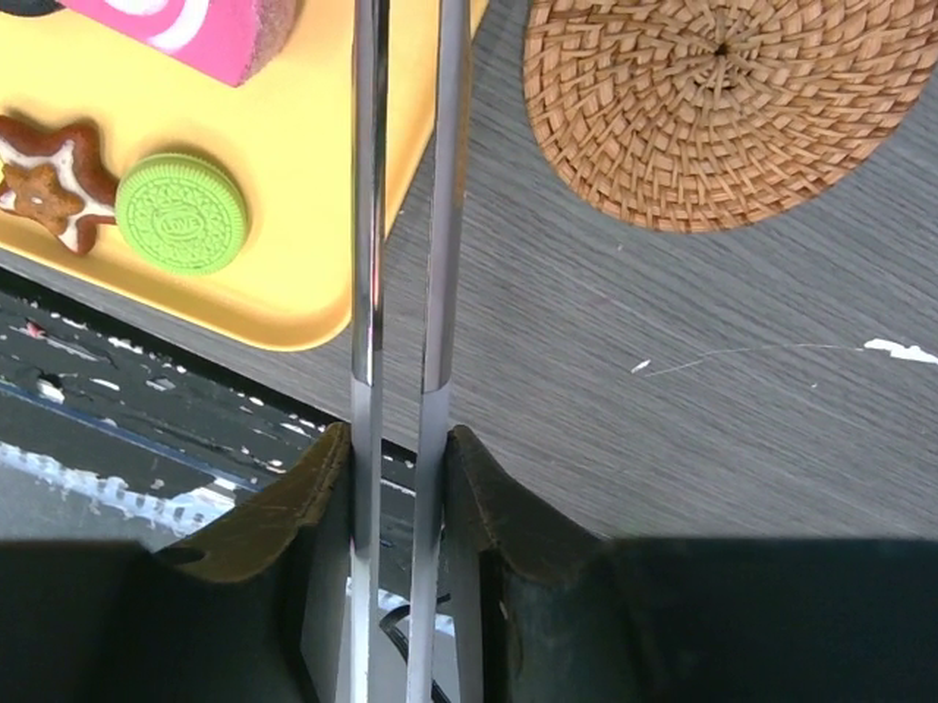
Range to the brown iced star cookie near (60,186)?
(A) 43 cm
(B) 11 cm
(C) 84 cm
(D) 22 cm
(D) 22 cm
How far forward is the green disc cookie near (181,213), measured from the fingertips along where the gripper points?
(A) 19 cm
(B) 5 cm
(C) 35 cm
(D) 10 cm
(D) 10 cm
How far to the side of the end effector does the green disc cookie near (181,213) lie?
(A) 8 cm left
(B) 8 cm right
(A) 8 cm left
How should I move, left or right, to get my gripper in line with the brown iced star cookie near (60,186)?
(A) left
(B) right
(A) left
